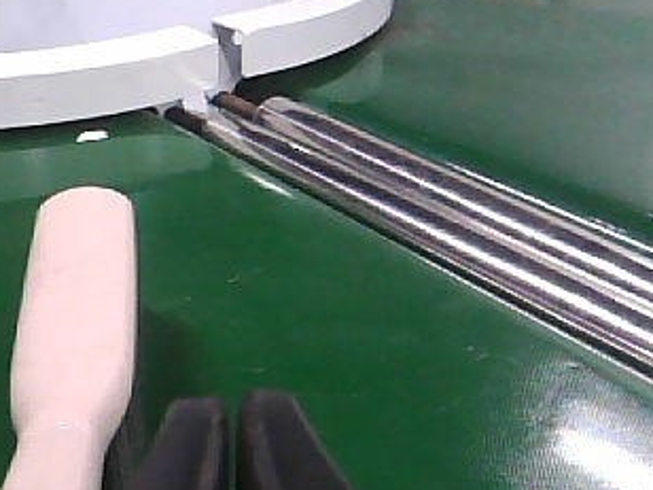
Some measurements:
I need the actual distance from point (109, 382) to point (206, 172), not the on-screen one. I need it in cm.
distance from point (109, 382) to point (206, 172) is roughly 28.4 cm
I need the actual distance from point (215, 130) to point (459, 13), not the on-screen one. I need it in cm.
distance from point (215, 130) to point (459, 13) is roughly 34.7 cm
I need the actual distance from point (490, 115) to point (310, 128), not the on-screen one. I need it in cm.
distance from point (490, 115) to point (310, 128) is roughly 12.4 cm
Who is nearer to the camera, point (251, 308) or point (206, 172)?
For point (251, 308) versus point (206, 172), closer to the camera is point (251, 308).
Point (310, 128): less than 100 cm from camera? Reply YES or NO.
YES
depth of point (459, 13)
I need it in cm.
Relative to the camera, point (459, 13) sits at a depth of 89.7 cm.
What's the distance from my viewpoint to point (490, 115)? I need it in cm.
Point (490, 115) is at a depth of 68.9 cm.
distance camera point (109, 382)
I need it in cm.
The distance between the lens and point (109, 382) is 29.9 cm.
